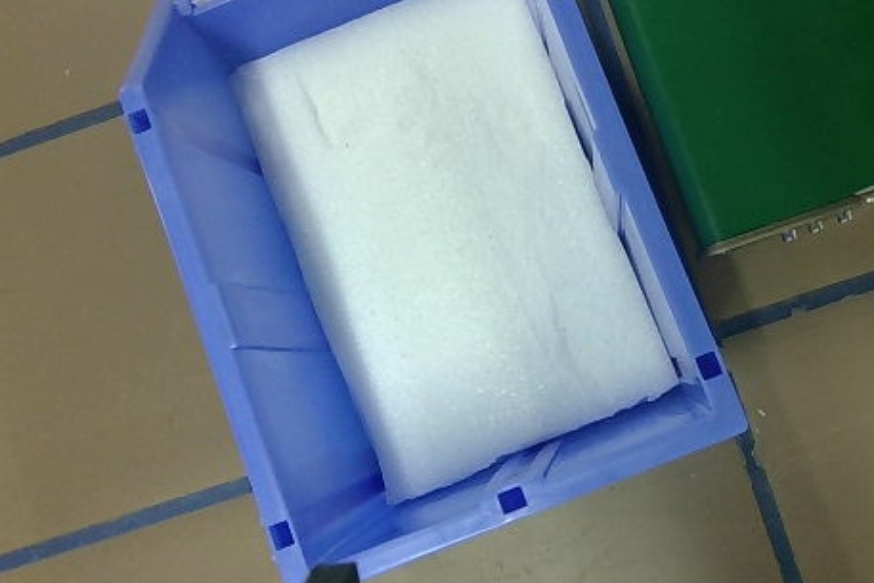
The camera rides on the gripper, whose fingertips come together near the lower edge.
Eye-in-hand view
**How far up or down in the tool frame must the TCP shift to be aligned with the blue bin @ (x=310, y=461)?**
59 mm down

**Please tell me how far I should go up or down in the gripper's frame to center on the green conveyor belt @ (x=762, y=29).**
143 mm up

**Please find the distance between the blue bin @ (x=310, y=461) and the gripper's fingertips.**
275 mm

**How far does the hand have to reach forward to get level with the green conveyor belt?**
294 mm

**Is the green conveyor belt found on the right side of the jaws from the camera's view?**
yes

